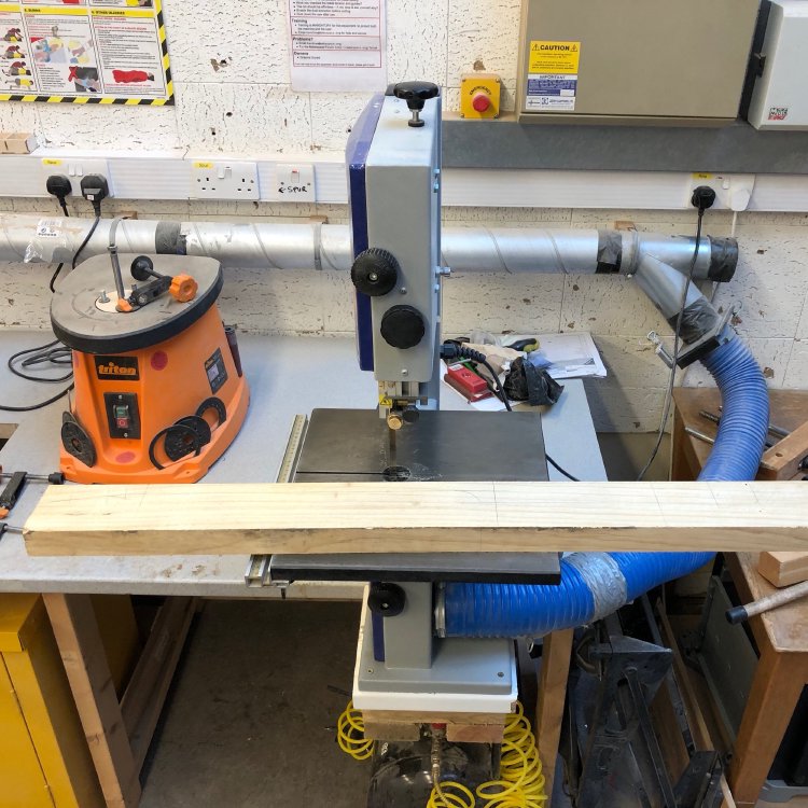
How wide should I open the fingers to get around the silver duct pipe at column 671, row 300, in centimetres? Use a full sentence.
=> Width-wise, the silver duct pipe at column 671, row 300 comes in at 8.8 cm.
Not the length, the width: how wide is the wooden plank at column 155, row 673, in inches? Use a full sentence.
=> In reality, the wooden plank at column 155, row 673 is 3.2 in wide.
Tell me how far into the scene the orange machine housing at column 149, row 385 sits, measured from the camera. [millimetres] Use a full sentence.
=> The orange machine housing at column 149, row 385 appears at a camera distance of 2126 mm.
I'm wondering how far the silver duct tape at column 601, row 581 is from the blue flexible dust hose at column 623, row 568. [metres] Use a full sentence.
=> The blue flexible dust hose at column 623, row 568 and the silver duct tape at column 601, row 581 sit about 0.062 m from each other.
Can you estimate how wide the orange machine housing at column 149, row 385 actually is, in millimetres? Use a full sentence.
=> The breadth of the orange machine housing at column 149, row 385 is about 308 mm.
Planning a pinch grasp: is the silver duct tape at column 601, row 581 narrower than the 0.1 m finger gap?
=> yes
